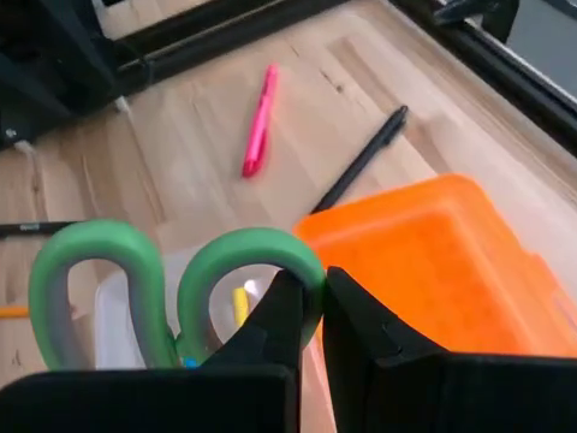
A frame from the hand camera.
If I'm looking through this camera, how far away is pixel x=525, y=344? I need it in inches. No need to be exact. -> around 9 inches
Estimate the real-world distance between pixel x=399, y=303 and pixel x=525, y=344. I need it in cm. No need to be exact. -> around 8 centimetres
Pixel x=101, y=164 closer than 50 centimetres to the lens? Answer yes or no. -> yes
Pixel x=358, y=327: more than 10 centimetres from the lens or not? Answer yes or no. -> no
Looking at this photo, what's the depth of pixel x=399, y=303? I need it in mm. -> around 261 millimetres
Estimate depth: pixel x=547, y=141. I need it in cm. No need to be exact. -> around 32 centimetres
